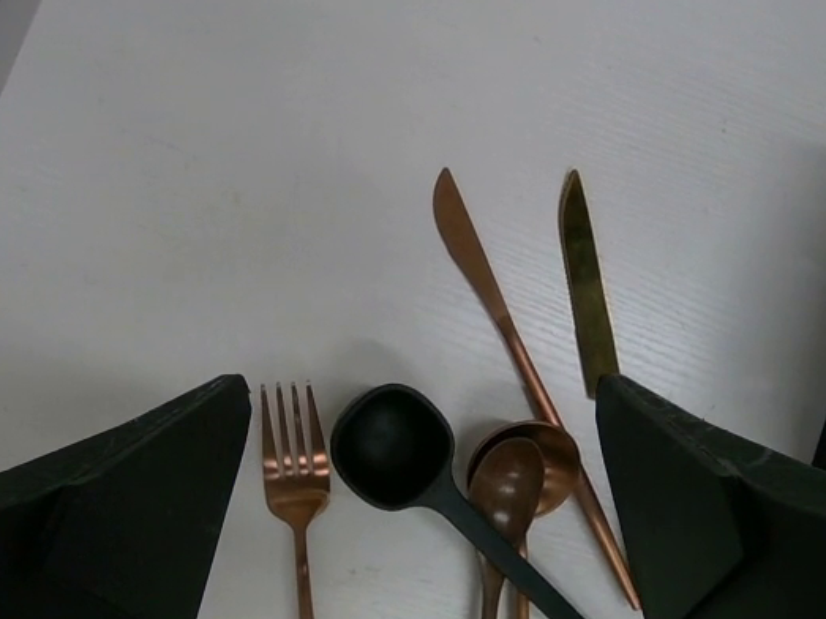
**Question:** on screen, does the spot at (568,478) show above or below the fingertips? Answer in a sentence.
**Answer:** In the image, the spot at (568,478) is below the fingertips.

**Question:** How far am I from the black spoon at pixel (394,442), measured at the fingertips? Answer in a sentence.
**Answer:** Measured at the fingertips, my distance to the black spoon at pixel (394,442) is 10.3 cm.

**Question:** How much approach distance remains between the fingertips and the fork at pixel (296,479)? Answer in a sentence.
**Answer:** Measured along the approach axis, the fingertips are short of the fork at pixel (296,479) by 2.8 cm.

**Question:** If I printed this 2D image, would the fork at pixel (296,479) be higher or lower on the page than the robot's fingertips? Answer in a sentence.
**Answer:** In the 2D image, the fork at pixel (296,479) appears lower than the robot's fingertips.

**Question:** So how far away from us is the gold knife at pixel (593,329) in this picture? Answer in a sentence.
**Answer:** The picture puts the gold knife at pixel (593,329) at a depth of 28.0 cm.

